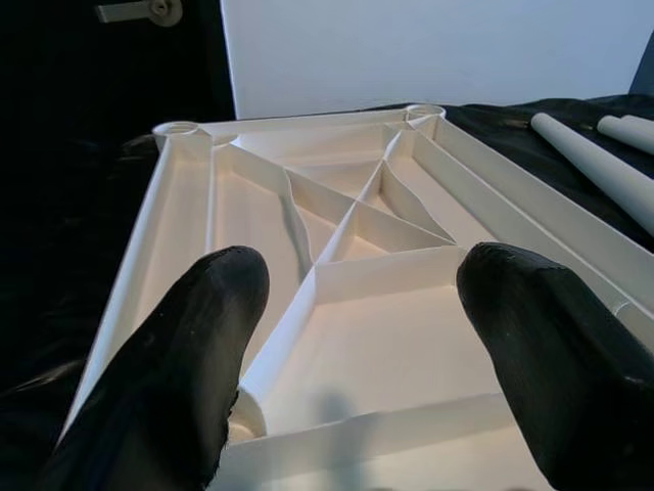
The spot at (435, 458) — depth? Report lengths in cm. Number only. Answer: 16.9
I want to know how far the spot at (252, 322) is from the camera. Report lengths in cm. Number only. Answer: 9.4
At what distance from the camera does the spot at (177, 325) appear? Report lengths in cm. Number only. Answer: 6.6
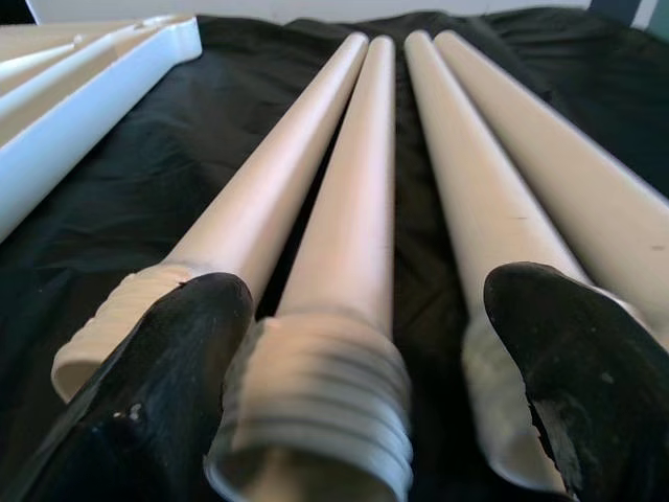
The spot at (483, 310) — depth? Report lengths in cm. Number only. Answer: 11.3
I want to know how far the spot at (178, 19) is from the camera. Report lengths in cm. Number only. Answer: 44.5
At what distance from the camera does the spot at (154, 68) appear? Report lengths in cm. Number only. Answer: 38.1
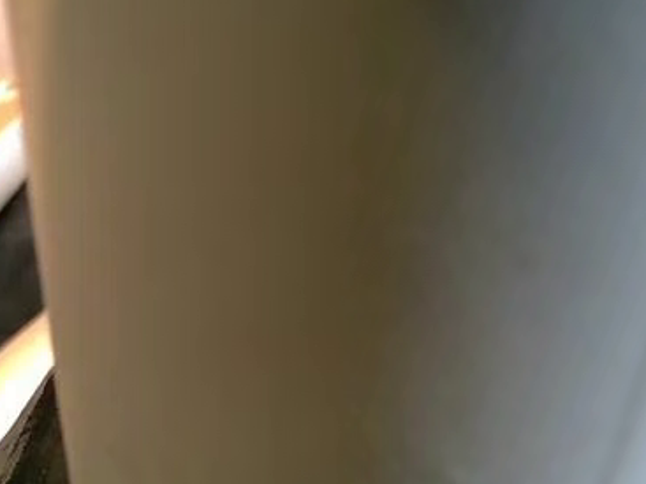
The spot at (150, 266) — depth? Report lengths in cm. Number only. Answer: 5.1
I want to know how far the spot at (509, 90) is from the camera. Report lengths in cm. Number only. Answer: 4.5
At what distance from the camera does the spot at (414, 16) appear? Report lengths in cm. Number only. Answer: 4.3
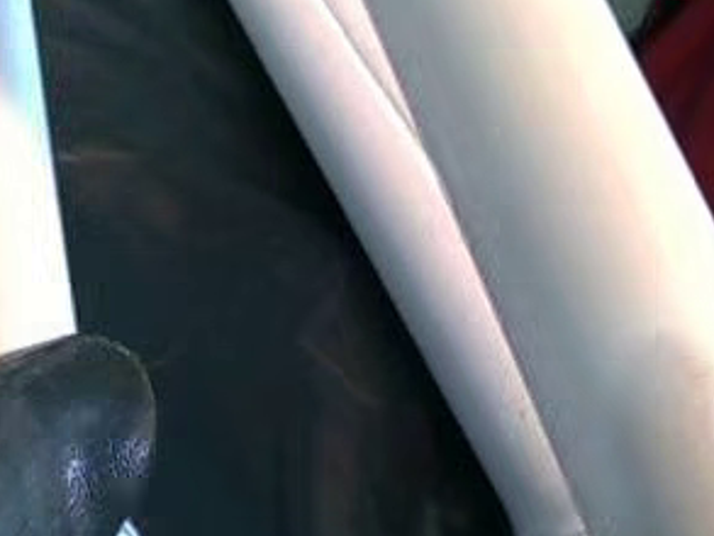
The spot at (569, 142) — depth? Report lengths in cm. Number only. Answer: 13.0
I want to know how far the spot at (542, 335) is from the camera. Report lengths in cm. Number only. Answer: 12.4
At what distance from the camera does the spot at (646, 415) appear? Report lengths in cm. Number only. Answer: 10.9
